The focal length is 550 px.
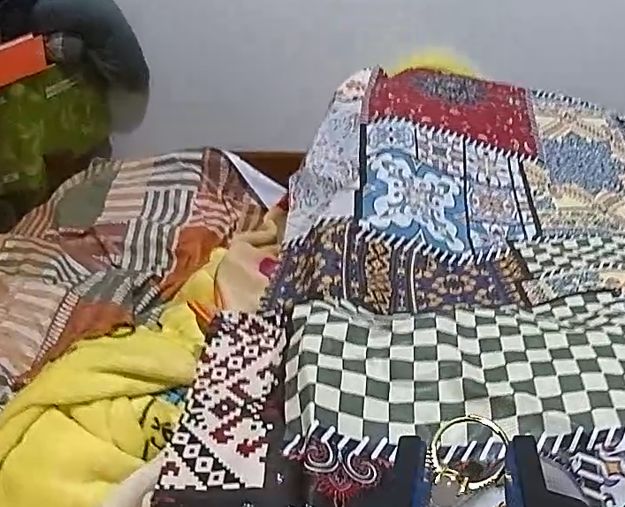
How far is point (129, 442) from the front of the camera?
372 millimetres

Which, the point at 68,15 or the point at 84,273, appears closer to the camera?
the point at 84,273

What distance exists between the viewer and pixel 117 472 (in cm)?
34.8

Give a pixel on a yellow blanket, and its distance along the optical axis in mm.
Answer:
[62,419], 368 mm

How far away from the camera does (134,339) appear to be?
44.3 centimetres

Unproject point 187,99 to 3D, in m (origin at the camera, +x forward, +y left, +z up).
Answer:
(1.611, 0.403, 0.471)

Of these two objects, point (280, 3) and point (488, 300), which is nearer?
point (488, 300)

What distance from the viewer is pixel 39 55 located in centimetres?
121.1

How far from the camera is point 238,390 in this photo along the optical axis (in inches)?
13.36

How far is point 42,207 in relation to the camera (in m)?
1.003

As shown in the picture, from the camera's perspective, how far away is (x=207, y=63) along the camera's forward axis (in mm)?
1538

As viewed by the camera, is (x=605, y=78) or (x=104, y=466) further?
(x=605, y=78)

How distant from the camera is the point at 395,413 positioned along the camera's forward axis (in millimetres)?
297

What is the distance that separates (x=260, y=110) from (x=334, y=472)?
1.452 m

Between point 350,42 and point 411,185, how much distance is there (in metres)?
0.986

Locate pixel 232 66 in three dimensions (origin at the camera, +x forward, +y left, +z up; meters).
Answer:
(1.534, 0.260, 0.544)

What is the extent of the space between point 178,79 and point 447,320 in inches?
57.13

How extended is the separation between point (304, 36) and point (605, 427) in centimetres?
139.8
